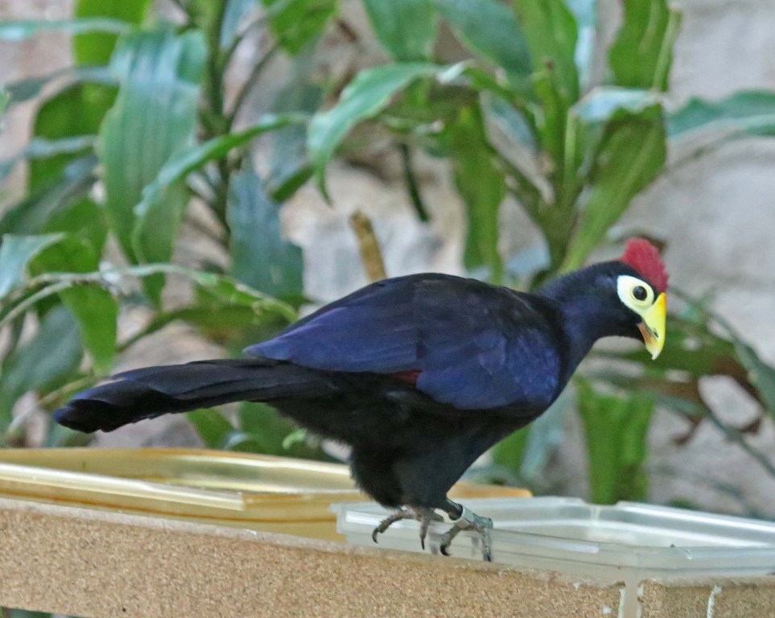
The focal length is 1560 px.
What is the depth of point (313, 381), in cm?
91.9
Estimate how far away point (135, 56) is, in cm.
141.5
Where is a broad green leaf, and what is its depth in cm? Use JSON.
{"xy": [149, 138], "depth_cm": 138.1}
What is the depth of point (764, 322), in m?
1.712
